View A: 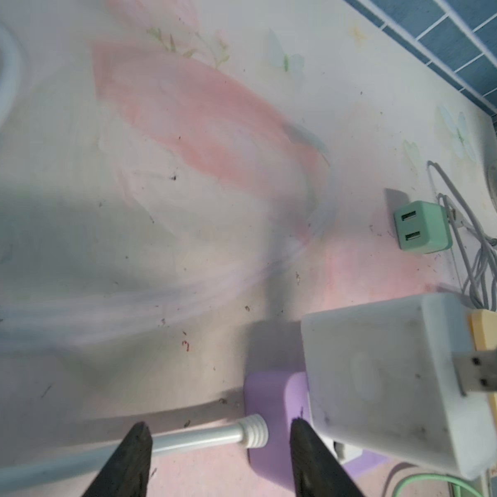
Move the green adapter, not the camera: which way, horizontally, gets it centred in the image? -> left
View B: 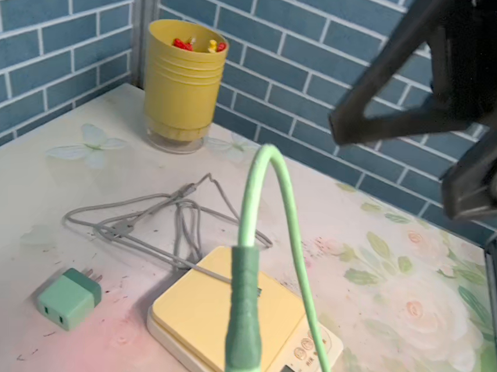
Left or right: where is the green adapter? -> left
